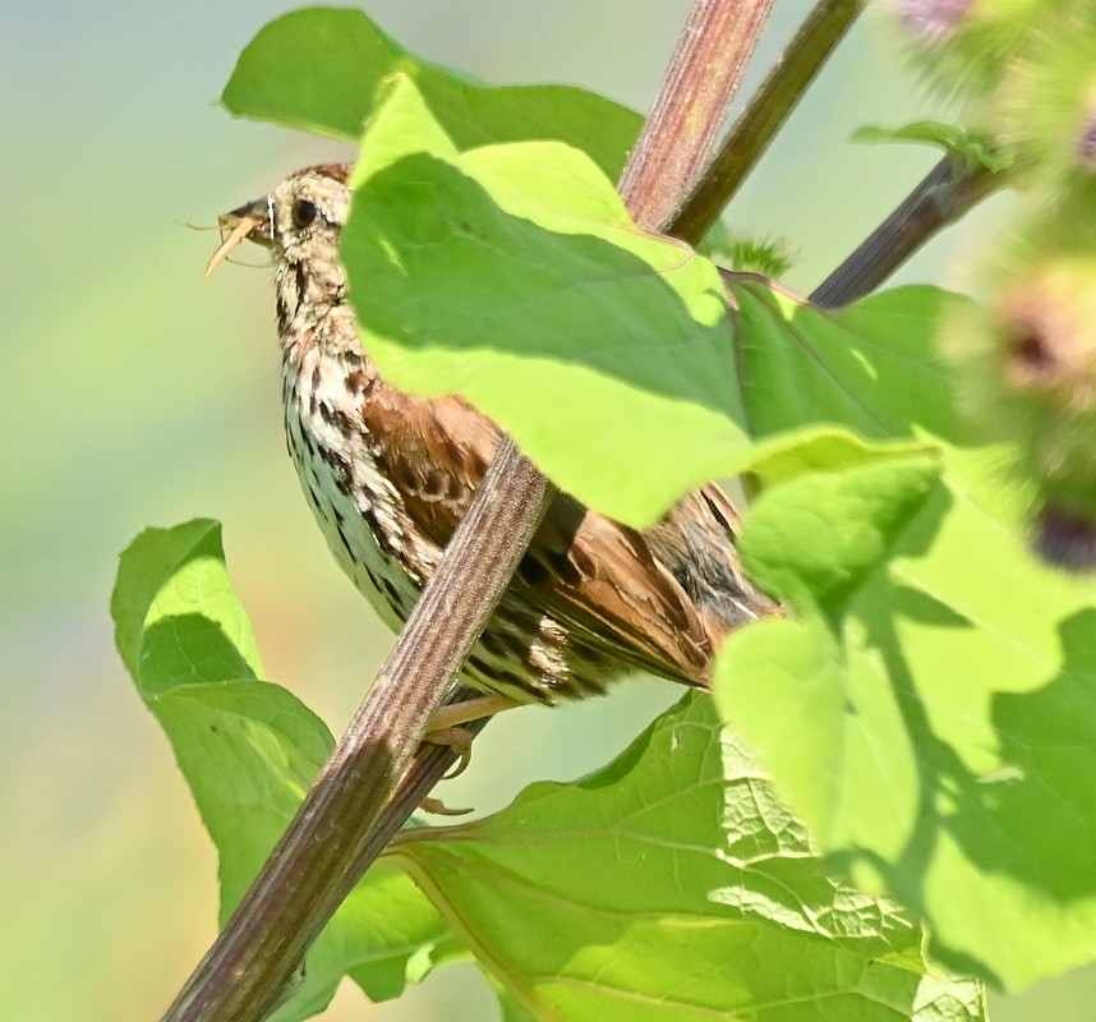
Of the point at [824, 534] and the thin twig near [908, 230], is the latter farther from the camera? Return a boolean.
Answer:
true
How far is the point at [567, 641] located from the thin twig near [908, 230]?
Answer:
16.6 centimetres
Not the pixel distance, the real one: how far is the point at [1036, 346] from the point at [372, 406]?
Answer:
29.0 centimetres
